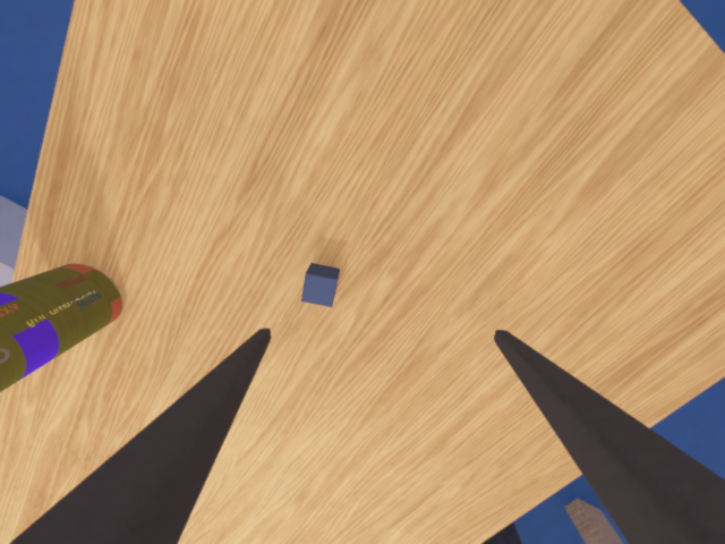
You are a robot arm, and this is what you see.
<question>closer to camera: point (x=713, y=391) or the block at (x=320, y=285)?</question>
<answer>The block at (x=320, y=285).</answer>
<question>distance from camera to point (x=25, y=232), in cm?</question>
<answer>20.3 cm.</answer>
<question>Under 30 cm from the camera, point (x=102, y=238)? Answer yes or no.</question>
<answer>Yes.</answer>
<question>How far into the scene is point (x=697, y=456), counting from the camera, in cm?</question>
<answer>153.8 cm.</answer>
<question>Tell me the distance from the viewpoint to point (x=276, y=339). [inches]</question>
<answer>9.3 in.</answer>
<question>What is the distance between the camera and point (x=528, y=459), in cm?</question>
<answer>28.7 cm.</answer>
